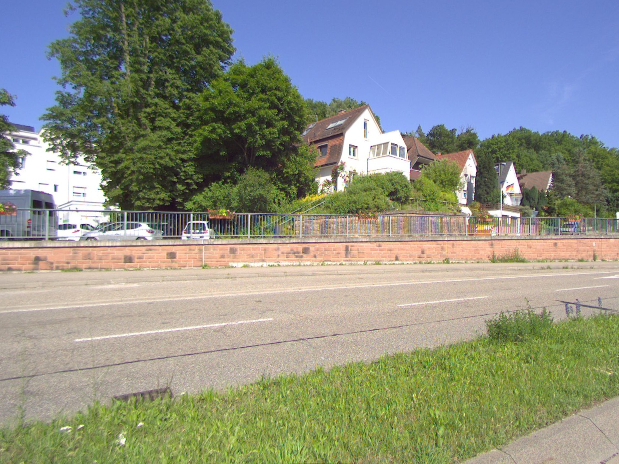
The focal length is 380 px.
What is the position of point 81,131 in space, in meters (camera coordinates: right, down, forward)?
(-15.45, -6.56, 26.34)

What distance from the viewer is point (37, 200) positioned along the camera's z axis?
16868 millimetres

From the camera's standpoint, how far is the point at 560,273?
14.7m

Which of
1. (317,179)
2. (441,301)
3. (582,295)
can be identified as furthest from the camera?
(317,179)

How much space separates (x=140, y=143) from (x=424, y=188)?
20512 mm

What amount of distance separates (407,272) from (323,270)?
3.23m

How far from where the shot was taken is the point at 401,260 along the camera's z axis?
18.4 meters

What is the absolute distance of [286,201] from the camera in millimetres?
30740

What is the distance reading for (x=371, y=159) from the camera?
36102 mm

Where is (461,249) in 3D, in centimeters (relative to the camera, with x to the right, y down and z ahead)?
(794, 87, 1963)

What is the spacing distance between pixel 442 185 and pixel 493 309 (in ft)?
103

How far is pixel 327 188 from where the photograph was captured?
29.3 metres

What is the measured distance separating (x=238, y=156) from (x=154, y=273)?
17.9m

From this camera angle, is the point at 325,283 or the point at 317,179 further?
the point at 317,179

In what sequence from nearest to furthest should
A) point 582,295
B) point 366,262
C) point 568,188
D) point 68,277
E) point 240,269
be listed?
point 582,295 → point 68,277 → point 240,269 → point 366,262 → point 568,188

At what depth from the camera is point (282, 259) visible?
16.3m

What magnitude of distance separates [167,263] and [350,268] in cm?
689

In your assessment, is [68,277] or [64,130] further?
[64,130]

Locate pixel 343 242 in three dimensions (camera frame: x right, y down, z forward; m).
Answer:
(1.55, 0.46, 17.36)

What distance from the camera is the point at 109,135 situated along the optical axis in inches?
1152

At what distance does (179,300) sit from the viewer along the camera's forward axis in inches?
334

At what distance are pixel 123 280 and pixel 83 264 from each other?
301cm

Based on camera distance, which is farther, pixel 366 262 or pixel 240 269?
pixel 366 262
